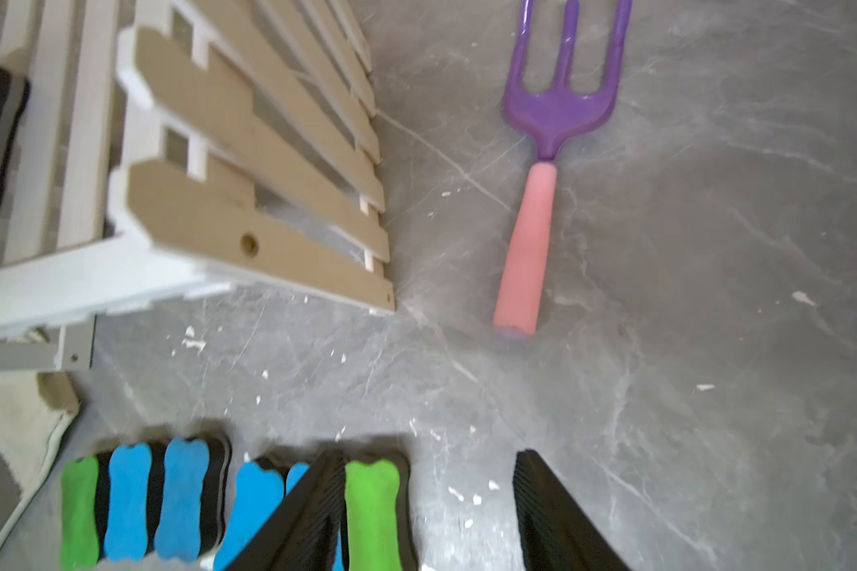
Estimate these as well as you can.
[INFO] approach-axis distance from the fingertips to the purple garden fork at pixel <553, 117>: 0.18 m
[INFO] the purple garden fork at pixel <553, 117> left or right of hand: Right
[INFO] EE-frame vertical error the purple garden fork at pixel <553, 117>: Up: 0.08 m
